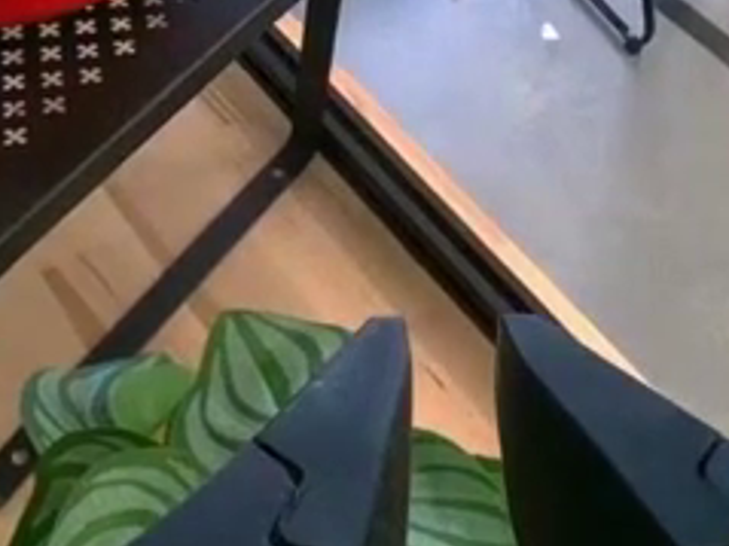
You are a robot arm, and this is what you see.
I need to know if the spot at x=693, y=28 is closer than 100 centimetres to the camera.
nope
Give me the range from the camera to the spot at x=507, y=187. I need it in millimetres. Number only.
1605
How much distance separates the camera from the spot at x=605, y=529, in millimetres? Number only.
74
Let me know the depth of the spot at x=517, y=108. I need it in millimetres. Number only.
1709
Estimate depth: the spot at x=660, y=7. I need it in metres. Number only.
1.922
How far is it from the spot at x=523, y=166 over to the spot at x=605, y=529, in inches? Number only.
62.7
